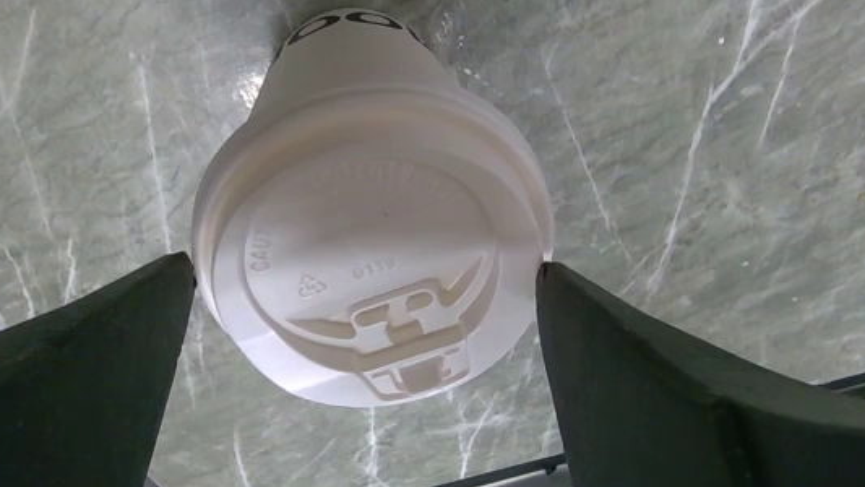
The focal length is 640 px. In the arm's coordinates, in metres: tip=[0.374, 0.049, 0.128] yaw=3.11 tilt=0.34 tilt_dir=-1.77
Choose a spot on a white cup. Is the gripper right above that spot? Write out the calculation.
White cup: pixel (374, 236)
Spot straight below the gripper: (362, 271)
Error right in the image ≈ 0.003 m
Error up in the image ≈ 0.014 m
Image right, in the arm's axes = (cos(yaw), sin(yaw)) = (cos(3.11), sin(3.11)) = (-1.000, 0.032)
Image up, in the arm's axes = (-sin(yaw), cos(yaw)) = (-0.032, -1.000)
Move = error right × image right + error up × image up = 0.003 × (-1.000, 0.032) + 0.014 × (-0.032, -1.000) = (-0.003, -0.014) m
Goal = tip + move = (0.374, 0.049) + (-0.003, -0.014) = (0.371, 0.035) m
Length of the move = √((-0.003)² + (-0.014)²) = 0.014 m
Lined up (within 0.02 m)? 0.014 < 0.02, so yes
